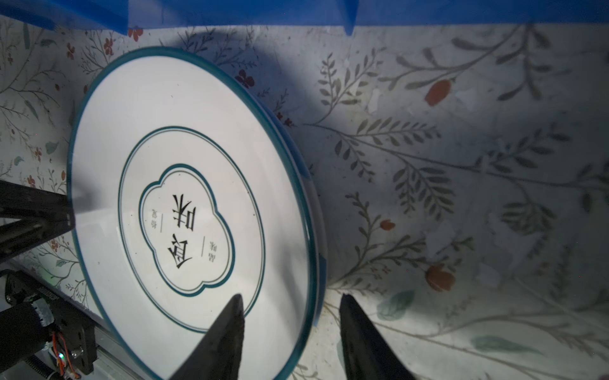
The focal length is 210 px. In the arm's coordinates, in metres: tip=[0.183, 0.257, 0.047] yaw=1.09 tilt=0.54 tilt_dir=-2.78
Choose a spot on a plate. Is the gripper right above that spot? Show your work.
Plate: pixel (184, 214)
Where the gripper would land: (299, 294)
Offset right in the picture ~ -0.086 m
Offset up in the picture ~ 0.026 m
Picture right, in the arm's axes = (cos(yaw), sin(yaw)) = (cos(1.09), sin(1.09)) = (0.462, 0.887)
Picture up, in the arm's axes = (-sin(yaw), cos(yaw)) = (-0.887, 0.462)
Move = offset right * picture right + offset up * picture up = -0.086 * (0.462, 0.887) + 0.026 * (-0.887, 0.462) = (-0.063, -0.064) m
Goal = tip + move = (0.183, 0.257) + (-0.063, -0.064) = (0.120, 0.193) m
Length of the move = sqrt((-0.063)**2 + (-0.064)**2) = 0.090 m
Lined up (within 0.02 m)? 0.090 >= 0.02, so no
